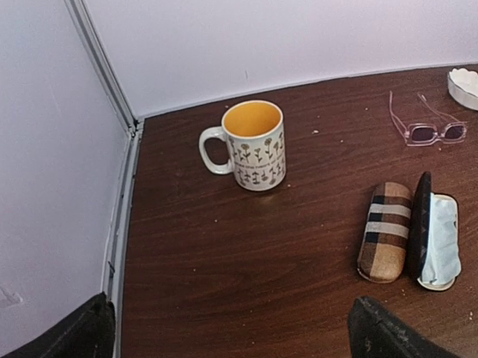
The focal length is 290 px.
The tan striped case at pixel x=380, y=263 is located 11 in from the end effector's fingertips.
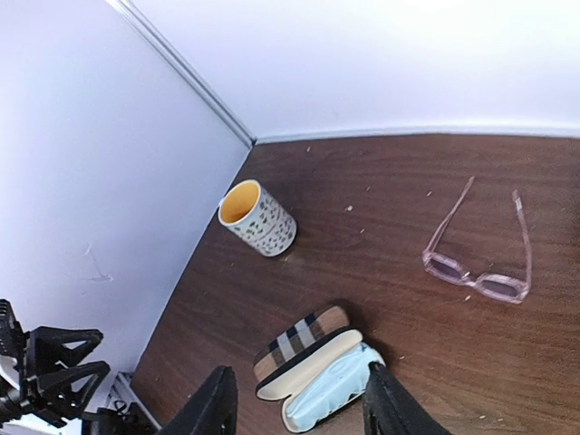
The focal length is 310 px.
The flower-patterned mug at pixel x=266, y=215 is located 16 in from the end effector's fingertips.
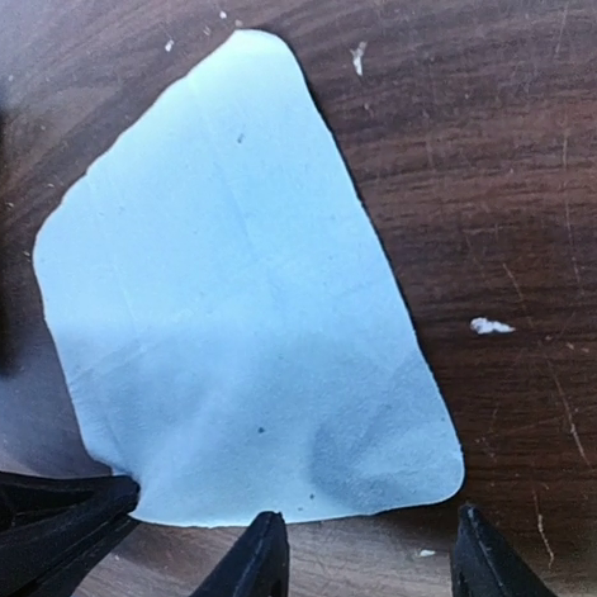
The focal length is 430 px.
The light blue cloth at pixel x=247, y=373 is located 2 in from the end effector's fingertips.
